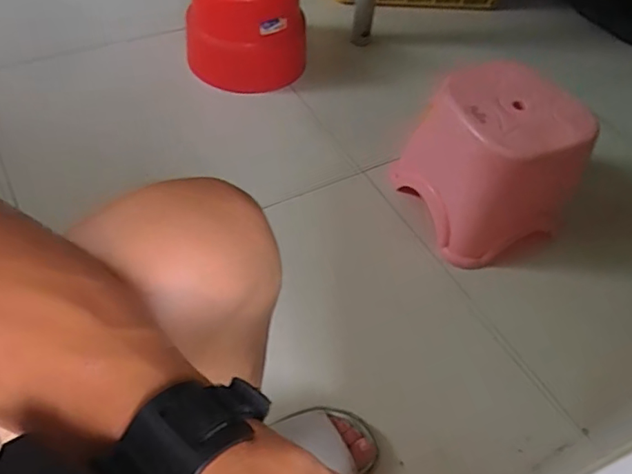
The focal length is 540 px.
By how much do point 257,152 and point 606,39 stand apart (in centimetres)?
100.7

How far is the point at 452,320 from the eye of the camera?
948 millimetres

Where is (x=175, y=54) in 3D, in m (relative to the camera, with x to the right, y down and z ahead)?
(-0.325, -0.422, 1.260)

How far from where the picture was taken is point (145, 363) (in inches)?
8.84

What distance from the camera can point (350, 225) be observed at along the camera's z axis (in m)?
1.024

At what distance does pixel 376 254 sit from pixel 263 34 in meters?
0.519

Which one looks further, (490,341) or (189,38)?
(189,38)

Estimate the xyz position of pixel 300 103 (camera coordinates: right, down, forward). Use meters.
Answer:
(-0.036, -0.309, 1.259)

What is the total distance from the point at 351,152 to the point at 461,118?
1.609 ft

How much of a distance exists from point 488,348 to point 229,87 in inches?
30.75

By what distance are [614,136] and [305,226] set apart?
2.347ft

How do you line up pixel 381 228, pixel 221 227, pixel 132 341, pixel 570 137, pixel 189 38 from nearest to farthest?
pixel 132 341
pixel 221 227
pixel 570 137
pixel 381 228
pixel 189 38

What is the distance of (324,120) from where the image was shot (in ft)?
4.229

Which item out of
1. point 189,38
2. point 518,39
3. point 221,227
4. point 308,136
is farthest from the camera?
point 518,39

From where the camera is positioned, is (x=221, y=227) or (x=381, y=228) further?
(x=381, y=228)

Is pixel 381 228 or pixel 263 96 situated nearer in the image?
pixel 381 228

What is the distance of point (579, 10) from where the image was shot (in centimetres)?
149.9

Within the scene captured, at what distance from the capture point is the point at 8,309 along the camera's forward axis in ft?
0.760

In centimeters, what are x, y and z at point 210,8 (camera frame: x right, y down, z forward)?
(-22.1, -47.6, 113.7)

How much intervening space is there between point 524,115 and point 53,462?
83.2 centimetres

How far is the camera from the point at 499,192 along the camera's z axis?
33.26 inches

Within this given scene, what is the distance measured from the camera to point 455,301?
953 mm

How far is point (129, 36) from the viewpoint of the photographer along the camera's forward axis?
1280 mm
